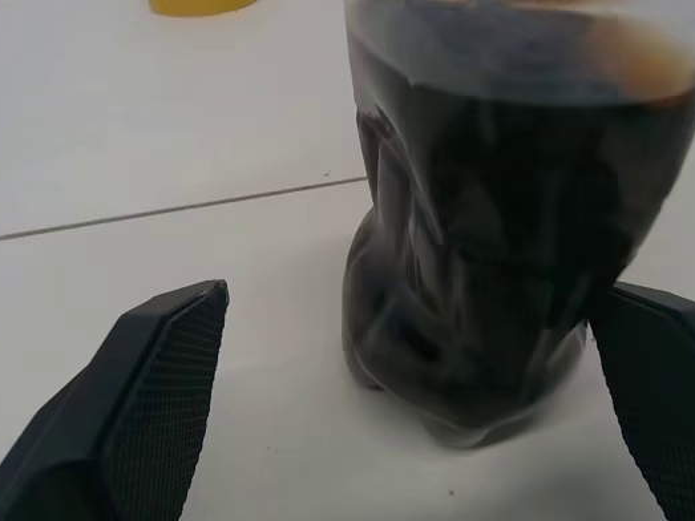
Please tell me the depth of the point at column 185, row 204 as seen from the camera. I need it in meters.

Approximately 0.195 m

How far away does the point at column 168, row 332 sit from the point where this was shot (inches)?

Approximately 2.9 in

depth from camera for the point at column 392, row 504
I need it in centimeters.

Approximately 10.8 cm

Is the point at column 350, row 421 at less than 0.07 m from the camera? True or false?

False

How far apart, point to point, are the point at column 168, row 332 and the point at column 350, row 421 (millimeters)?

Approximately 61 mm

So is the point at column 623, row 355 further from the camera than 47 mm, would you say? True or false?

True

